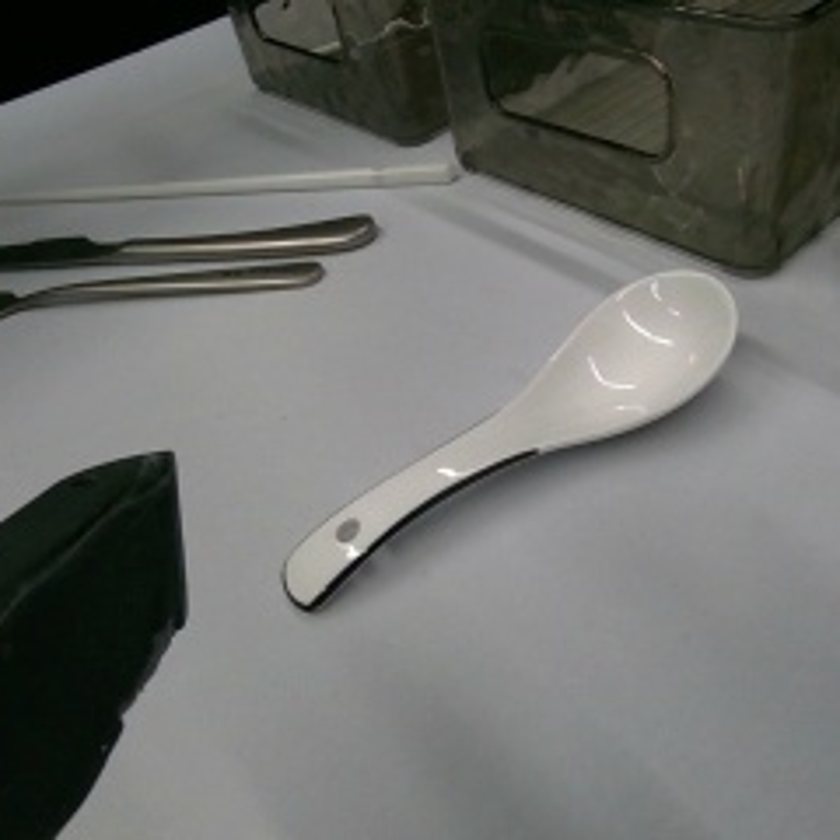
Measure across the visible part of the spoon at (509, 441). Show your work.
True span ≈ 13.4 cm
Endpoints: (288, 589), (730, 294)
Apparent span = √((730 - 288)² + (589 - 294)²) = 531 px
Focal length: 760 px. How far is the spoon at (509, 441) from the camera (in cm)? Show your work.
Distance = focal length × true span / apparent span = 760 × 13.4 / 531 = 19.2 cm
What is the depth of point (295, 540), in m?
0.195
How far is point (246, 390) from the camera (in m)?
0.242
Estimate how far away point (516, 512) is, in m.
0.188
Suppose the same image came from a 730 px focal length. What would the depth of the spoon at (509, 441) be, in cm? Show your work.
Distance = focal length × true span / apparent span = 730 × 13.4 / 531 = 18.4 cm
